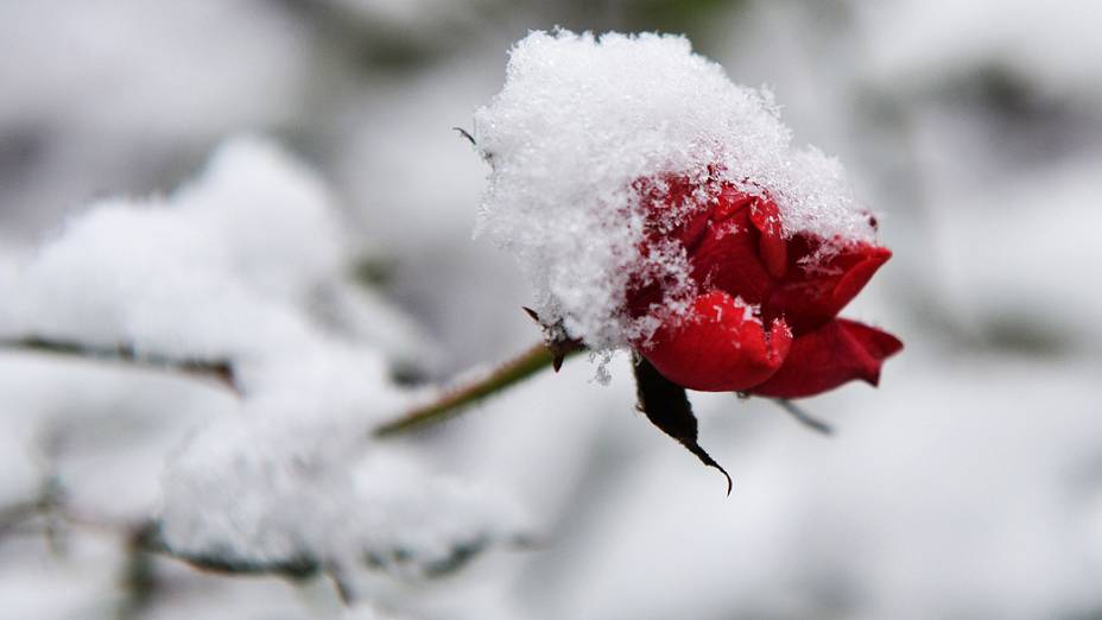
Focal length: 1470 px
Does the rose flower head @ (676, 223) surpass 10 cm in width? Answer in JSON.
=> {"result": false}
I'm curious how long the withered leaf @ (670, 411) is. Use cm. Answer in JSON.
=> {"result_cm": 2.5}
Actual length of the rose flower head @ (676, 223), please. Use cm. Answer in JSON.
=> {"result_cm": 6.9}
